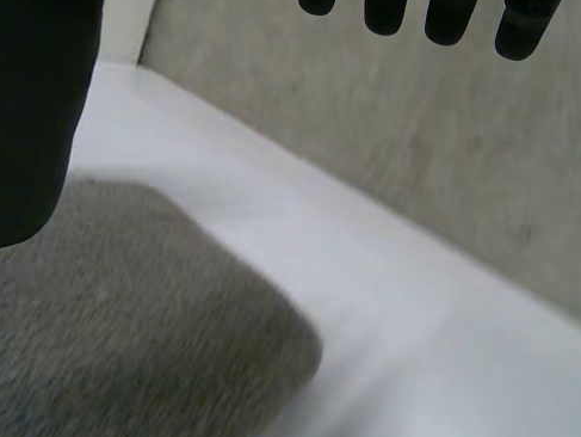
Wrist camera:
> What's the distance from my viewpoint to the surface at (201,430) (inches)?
I'd say 9.3 inches.
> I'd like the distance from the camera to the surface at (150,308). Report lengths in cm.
The surface at (150,308) sits about 29.7 centimeters away.
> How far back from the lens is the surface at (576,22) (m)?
Approximately 0.562 meters.
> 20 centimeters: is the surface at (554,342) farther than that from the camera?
yes
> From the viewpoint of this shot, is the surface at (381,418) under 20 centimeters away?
no
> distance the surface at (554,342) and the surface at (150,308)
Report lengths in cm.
approx 44.5 centimeters
